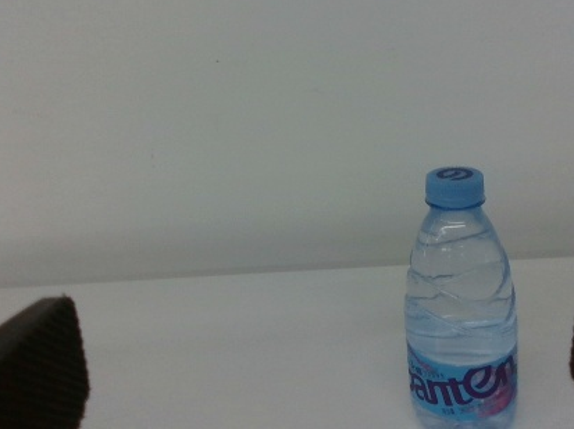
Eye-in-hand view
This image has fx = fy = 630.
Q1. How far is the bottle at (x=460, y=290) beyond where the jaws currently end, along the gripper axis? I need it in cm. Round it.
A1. Roughly 20 centimeters ahead of the tips.

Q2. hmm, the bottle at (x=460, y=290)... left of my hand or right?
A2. For the bottle at (x=460, y=290), it's right.

